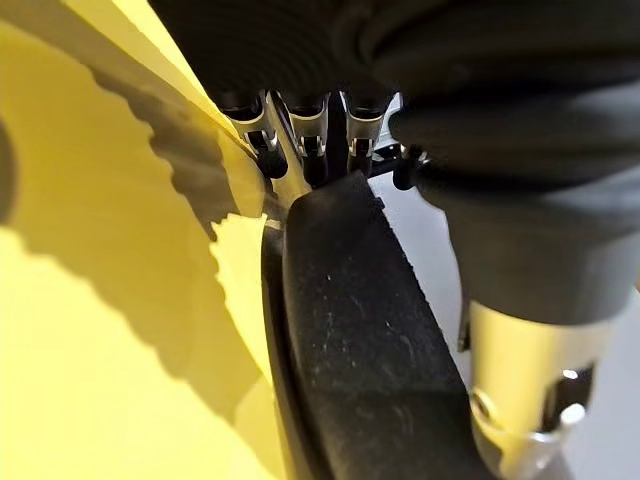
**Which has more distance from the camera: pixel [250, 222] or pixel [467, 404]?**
Pixel [250, 222]

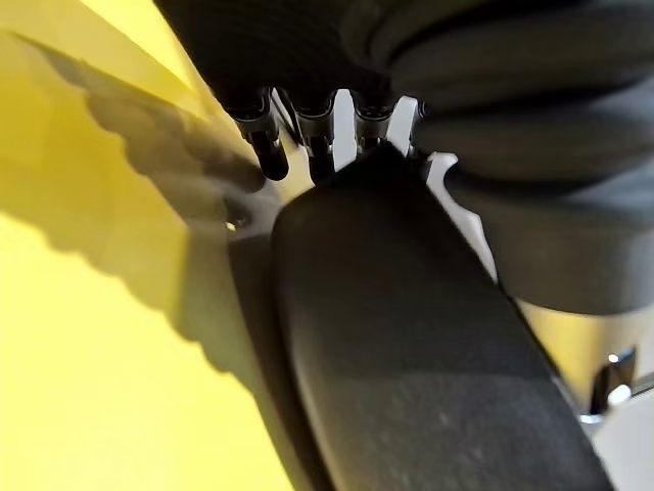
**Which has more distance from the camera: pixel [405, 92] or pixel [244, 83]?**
Pixel [244, 83]

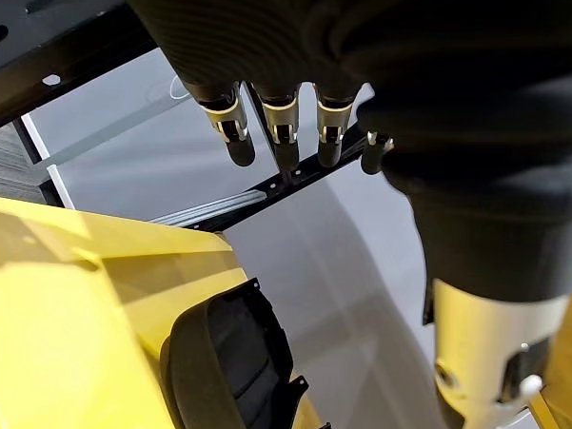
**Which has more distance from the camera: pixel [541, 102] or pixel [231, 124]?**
Pixel [231, 124]

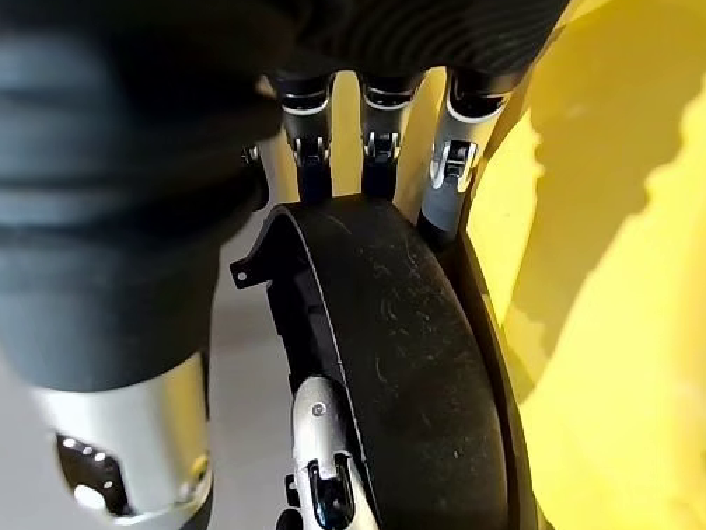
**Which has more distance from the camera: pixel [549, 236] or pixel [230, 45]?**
Pixel [549, 236]

